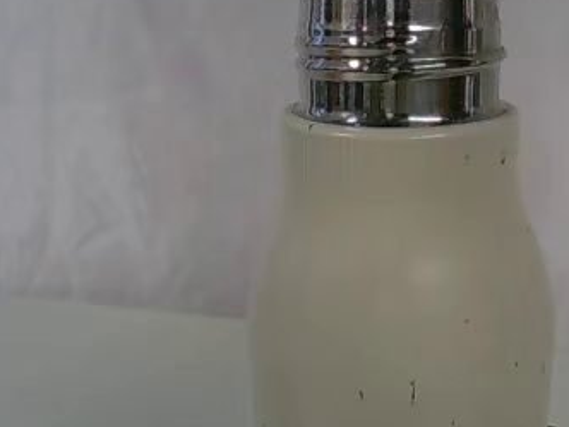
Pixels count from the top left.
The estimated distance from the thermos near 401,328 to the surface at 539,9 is 0.403 metres.
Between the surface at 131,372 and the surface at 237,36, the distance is 0.256 metres.
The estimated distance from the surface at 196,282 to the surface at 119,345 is 0.123 metres.
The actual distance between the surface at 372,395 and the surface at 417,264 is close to 0.025 metres.
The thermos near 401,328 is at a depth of 0.116 metres.
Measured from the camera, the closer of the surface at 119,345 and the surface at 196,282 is the surface at 119,345.
